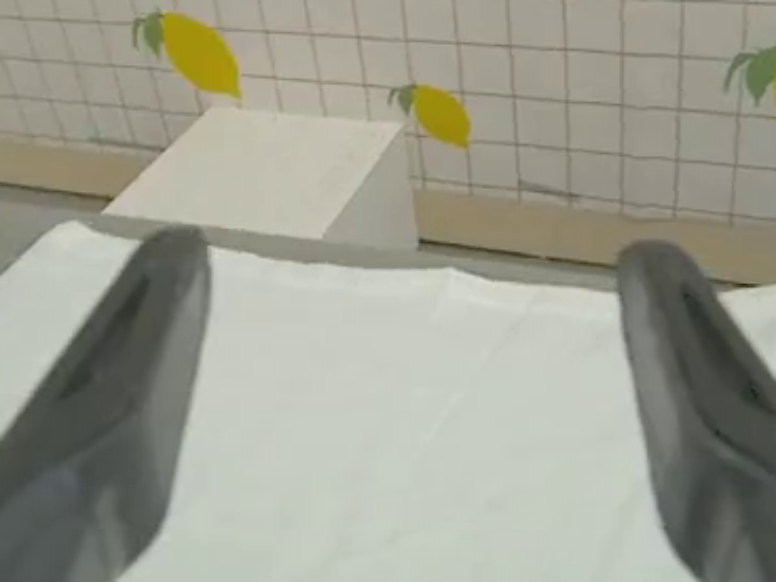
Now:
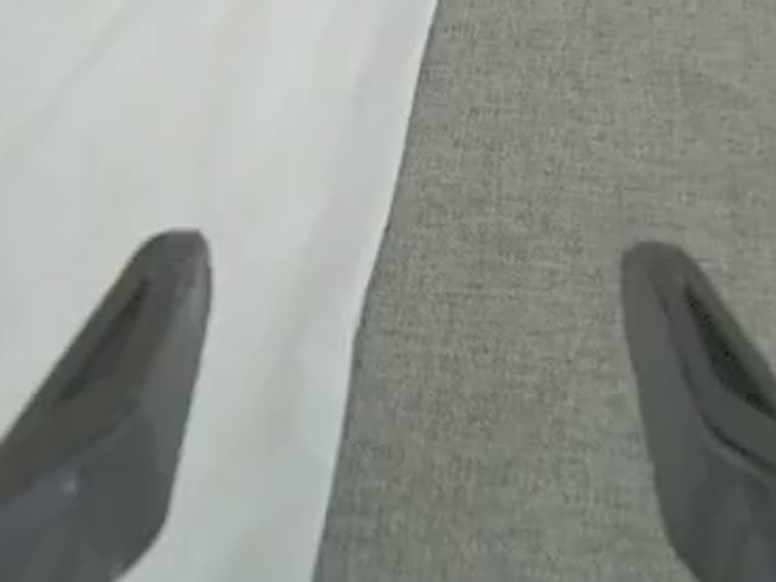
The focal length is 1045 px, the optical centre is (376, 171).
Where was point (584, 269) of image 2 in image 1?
out of view
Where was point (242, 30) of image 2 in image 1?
hidden
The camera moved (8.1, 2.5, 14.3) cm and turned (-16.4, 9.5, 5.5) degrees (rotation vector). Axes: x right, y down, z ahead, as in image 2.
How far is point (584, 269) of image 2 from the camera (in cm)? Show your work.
Same point in image 1: out of view, so can't triangulate
Depth ≈ 15.9 cm
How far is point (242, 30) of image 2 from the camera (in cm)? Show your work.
Same point in image 1: hidden, so can't triangulate
Depth ≈ 20.4 cm
